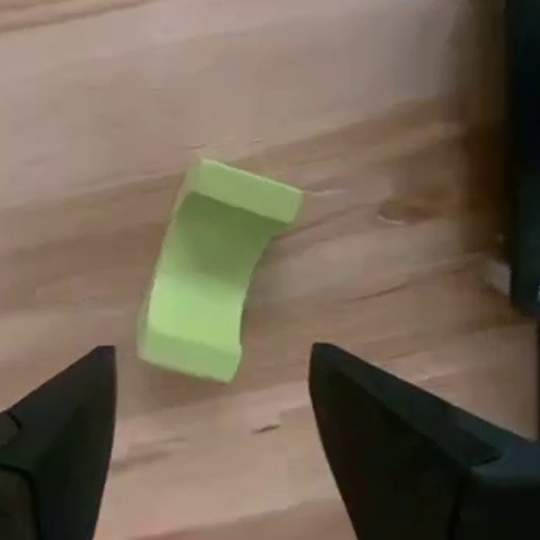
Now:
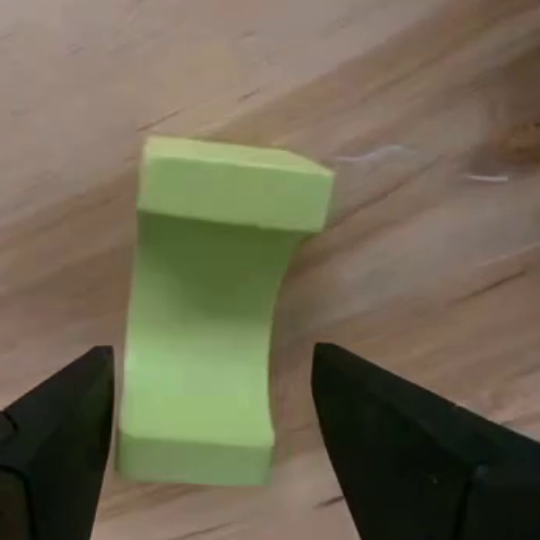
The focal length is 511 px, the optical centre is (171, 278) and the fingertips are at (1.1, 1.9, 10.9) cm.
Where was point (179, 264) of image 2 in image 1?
[202, 234]
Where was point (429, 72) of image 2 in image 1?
[366, 150]
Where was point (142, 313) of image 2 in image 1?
[171, 257]
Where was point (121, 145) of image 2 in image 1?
[172, 158]
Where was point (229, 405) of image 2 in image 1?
[215, 325]
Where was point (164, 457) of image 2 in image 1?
[170, 349]
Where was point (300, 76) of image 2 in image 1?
[291, 137]
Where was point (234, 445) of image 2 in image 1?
[216, 348]
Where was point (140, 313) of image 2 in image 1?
[170, 257]
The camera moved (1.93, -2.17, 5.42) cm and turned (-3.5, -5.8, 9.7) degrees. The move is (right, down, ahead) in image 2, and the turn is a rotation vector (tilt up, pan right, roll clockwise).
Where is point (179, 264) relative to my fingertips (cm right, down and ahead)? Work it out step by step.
In image 1: (202, 234)
Lens distortion: small
Corrected for the turn = (202, 234) rotated by (3.5, 5.8, -9.7) degrees = (244, 193)
Disparity in y = 193 − 264 = -71 px
Pixels from centre = 193 − 278 = -85 px
Depth = (focal length × move down − pixels from centre × move ahead) ÷ disparity = (511 × (-2.17) − (-85) × 5.42) ÷ (-71) = (-1108.87 − (-460.7)) ÷ (-71) = -648.17 ÷ (-71) = 9.1 cm
Right of the camera = (x − centre x) × depth ÷ focal length = (179 − 171) × 9.1 ÷ 511 = 0.1 cm
Down from the camera = (y − centre y) × depth ÷ focal length = (264 − 278) × 9.1 ÷ 511 = -0.2 cm
Offset = (right, down, depth) − fingertips = (0.1, -0.2, 9.1) − (1.1, 1.9, 10.9) = (-1.0, -2.1, -1.8) cm
Between the fingers? no
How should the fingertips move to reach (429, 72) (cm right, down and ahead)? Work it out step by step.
In image 1: (366, 150)
Lens distortion: small
Corrected for the turn = (366, 150) rotated by (3.5, 5.8, -9.7) degrees = (403, 72)
Disparity in x = 403 − 429 = -26 px
Pixels from centre = 403 − 171 = 232 px
Depth = (focal length × move right − pixels from centre × move ahead) ÷ disparity = (511 × 1.93 − 232 × 5.42) ÷ (-26) = (986.23 − 1257.44) ÷ (-26) = -271.21 ÷ (-26) = 10.4 cm
Right of the camera = (x − centre x) × depth ÷ focal length = (429 − 171) × 10.4 ÷ 511 = 5.3 cm
Down from the camera = (y − centre y) × depth ÷ focal length = (72 − 278) × 10.4 ÷ 511 = -4.2 cm
Offset = (right, down, depth) − fingertips = (5.3, -4.2, 10.4) − (1.1, 1.9, 10.9) = (4.2, -6.1, -0.5) cm
Between the fingers? no
